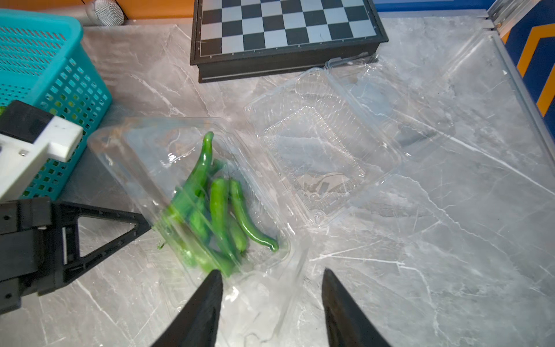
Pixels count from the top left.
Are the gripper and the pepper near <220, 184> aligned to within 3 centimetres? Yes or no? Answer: No.
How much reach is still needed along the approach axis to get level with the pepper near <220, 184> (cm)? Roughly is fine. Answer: Approx. 14 centimetres.
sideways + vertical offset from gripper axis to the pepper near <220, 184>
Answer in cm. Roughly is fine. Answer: The in-plane displacement from the gripper axis to the pepper near <220, 184> amounts to 6 centimetres to the left and 3 centimetres down.
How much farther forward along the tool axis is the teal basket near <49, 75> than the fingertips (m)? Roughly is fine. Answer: I'd say 0.19 metres.
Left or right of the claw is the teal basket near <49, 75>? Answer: Left.
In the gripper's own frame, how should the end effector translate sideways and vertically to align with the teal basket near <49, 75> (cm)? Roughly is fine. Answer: It's 26 centimetres to the left and 8 centimetres up in the gripper's frame.
